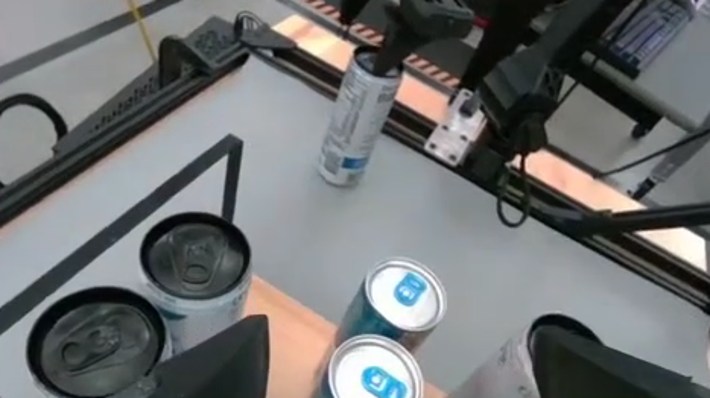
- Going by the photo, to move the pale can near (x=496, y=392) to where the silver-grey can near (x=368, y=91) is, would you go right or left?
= left
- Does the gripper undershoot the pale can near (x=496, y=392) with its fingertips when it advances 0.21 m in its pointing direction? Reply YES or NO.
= NO
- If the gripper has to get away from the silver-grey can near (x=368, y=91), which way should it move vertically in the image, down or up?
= down
